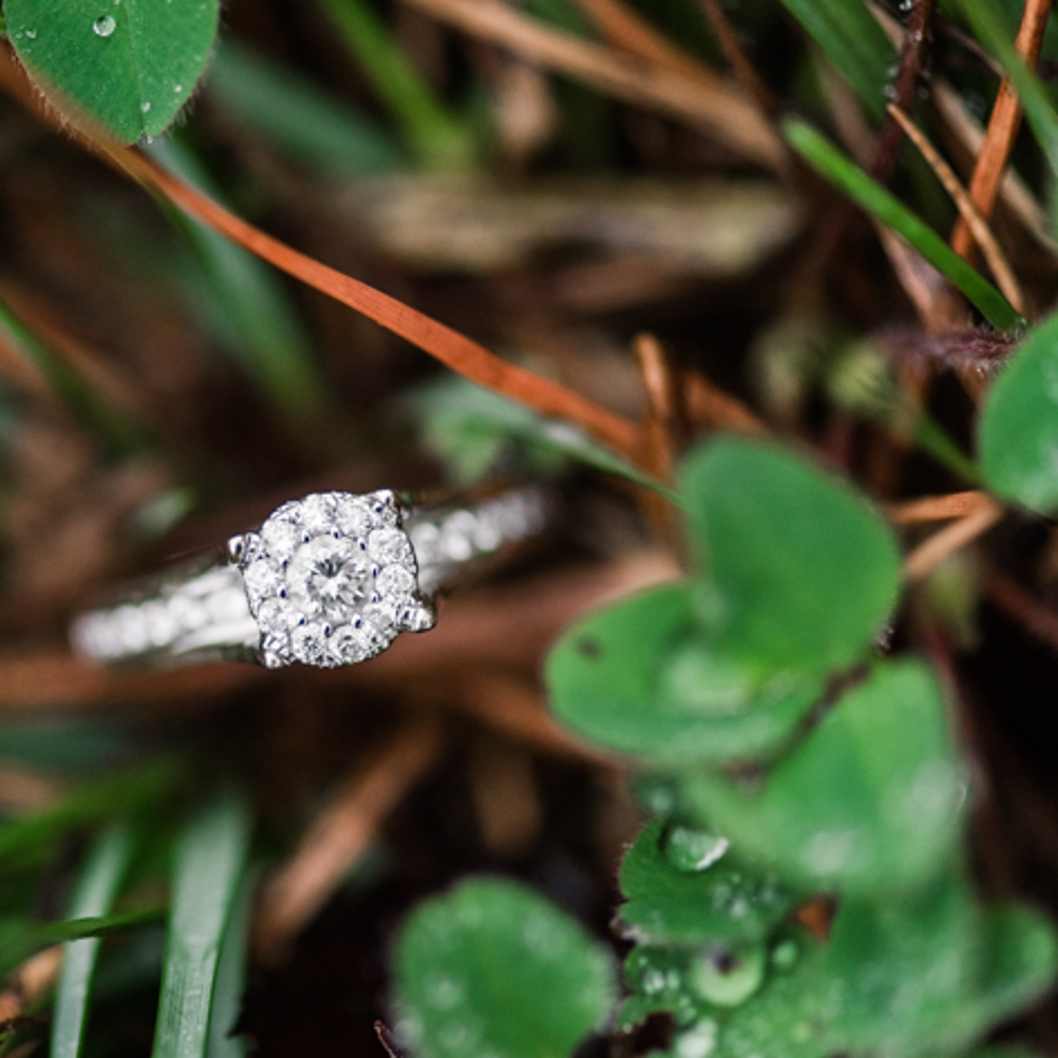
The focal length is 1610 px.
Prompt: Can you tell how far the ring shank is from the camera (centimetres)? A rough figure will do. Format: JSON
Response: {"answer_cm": 7}

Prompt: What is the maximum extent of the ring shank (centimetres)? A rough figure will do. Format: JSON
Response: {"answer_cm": 2}

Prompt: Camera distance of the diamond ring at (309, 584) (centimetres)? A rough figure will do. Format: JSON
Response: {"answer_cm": 6}

